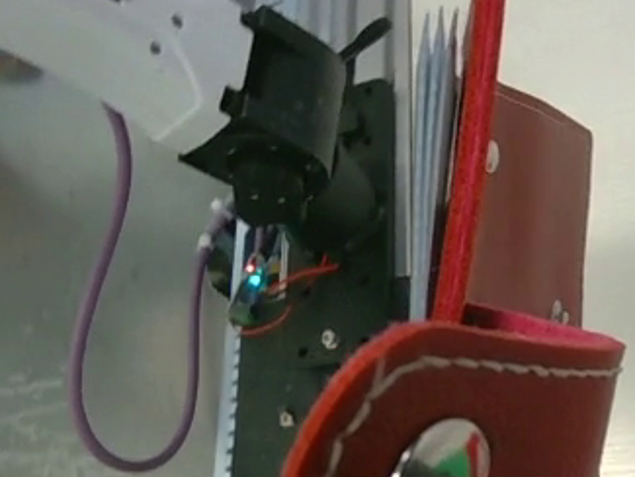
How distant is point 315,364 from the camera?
0.497 m

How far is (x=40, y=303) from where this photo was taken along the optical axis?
64.9 cm

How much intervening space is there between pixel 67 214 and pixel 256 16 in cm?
31.0

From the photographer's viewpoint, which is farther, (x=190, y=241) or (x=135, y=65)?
(x=190, y=241)

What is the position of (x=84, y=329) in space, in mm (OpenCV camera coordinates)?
(-158, 64, 606)

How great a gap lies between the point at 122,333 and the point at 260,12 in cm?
26.2

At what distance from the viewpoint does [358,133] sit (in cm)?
55.7

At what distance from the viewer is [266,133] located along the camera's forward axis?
419mm

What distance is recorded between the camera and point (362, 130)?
55.7 cm

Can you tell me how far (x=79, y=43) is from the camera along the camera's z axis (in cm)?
39.2

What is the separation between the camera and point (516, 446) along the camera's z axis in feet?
0.250

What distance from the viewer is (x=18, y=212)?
71.0 cm

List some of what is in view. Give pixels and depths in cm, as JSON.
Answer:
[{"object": "red cover", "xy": [469, 151], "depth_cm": 9.9}]

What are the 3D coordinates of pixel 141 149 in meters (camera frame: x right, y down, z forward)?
(-0.129, -0.065, 0.672)

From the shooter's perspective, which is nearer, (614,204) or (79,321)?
(614,204)

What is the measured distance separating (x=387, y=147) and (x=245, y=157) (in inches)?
5.35
